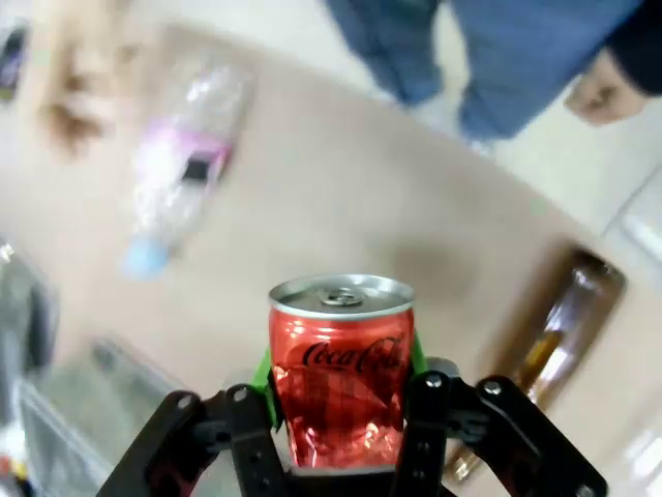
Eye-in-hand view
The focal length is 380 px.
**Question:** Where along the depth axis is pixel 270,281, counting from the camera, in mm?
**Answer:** Pixel 270,281 appears at a camera distance of 243 mm.

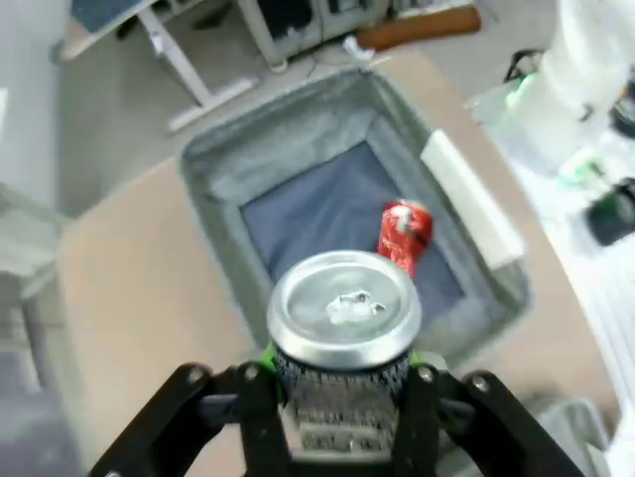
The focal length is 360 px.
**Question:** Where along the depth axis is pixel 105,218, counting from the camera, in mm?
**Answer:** Pixel 105,218 appears at a camera distance of 420 mm.

